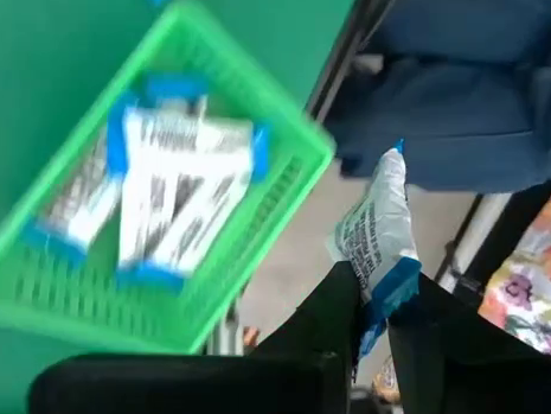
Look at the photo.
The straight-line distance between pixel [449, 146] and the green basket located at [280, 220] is 17.3in.
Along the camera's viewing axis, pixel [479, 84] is 21.3in out.
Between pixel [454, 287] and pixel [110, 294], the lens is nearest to pixel [110, 294].
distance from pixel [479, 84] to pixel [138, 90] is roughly 20.4in
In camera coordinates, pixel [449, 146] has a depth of 22.0in.
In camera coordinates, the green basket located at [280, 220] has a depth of 8.8in.
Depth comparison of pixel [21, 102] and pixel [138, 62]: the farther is pixel [21, 102].
